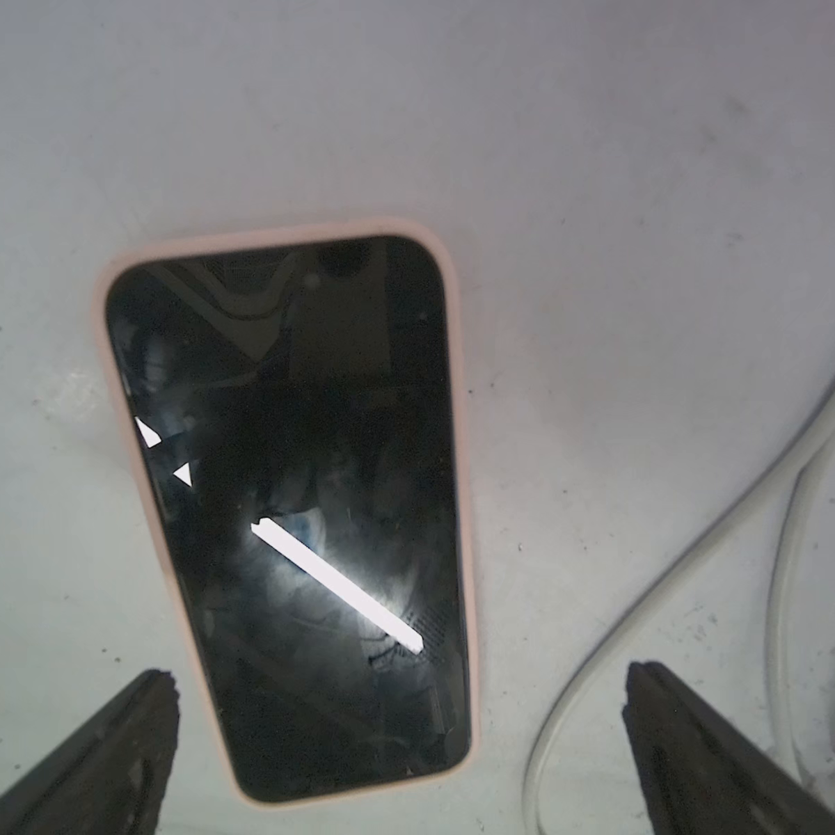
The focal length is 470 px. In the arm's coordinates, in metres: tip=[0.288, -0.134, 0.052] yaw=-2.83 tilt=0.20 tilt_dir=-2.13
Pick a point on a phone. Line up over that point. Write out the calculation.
Phone: at (293, 506)
Where the gripper would land: (358, 574)
Error right in the image ≈ -0.015 m
Error up in the image ≈ 0.021 m
Image right, in the arm's axes = (cos(yaw), sin(yaw)) = (cos(-2.83), sin(-2.83)) = (-0.952, -0.307)
Image up, in the arm's axes = (-sin(yaw), cos(yaw)) = (0.307, -0.952)
Move = error right × image right + error up × image up = -0.015 × (-0.952, -0.307) + 0.021 × (0.307, -0.952) = (0.021, -0.015) m
Goal = tip + move = (0.288, -0.134) + (0.021, -0.015) = (0.309, -0.149) m
Distance to move = √(0.021² + (-0.015)²) = 0.026 m
Lined up before moving (within 0.02 m)? 0.026 ≥ 0.02, so no
